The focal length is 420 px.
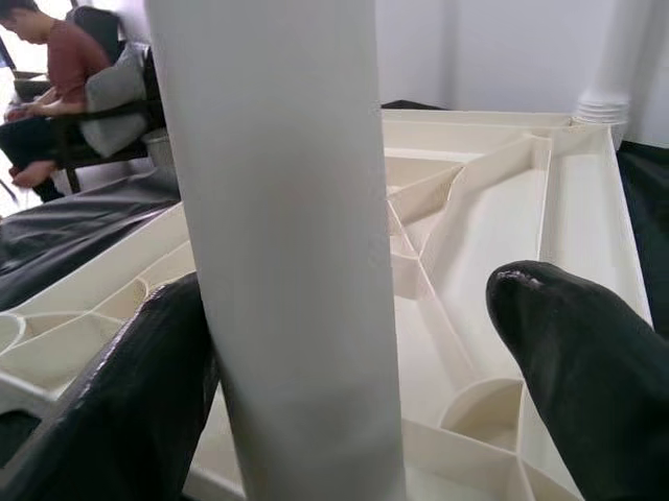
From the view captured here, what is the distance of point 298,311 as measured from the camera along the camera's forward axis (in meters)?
0.069

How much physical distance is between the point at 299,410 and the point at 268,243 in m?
0.030

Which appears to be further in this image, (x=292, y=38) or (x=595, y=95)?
(x=595, y=95)

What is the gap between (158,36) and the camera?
6.4cm

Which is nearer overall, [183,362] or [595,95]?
[183,362]

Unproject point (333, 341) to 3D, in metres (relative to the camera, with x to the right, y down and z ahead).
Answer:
(0.000, 0.016, 0.070)

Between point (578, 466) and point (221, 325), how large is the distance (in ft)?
0.212

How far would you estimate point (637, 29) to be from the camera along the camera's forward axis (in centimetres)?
42.1

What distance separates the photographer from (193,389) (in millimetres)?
69

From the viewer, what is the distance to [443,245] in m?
0.272

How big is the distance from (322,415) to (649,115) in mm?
549

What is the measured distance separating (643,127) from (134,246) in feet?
1.726

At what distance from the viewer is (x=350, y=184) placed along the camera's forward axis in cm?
6.7

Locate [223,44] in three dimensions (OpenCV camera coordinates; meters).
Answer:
(-0.016, -0.029, 0.061)

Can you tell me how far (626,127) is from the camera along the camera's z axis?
44.8 cm

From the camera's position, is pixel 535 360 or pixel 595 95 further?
pixel 595 95

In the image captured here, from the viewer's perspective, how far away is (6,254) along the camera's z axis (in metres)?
0.386

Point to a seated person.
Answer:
(63, 94)
